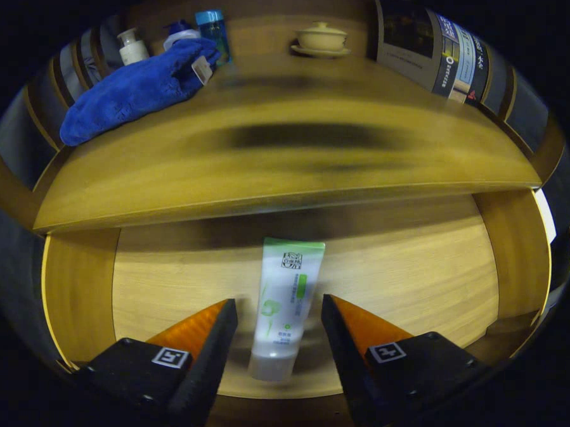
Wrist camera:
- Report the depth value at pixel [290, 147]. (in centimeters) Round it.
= 10
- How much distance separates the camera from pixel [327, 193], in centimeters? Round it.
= 9
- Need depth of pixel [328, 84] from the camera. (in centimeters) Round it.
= 14
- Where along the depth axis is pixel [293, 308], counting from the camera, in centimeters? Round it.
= 15
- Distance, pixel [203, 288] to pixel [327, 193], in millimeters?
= 165
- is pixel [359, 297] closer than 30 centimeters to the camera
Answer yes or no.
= Yes
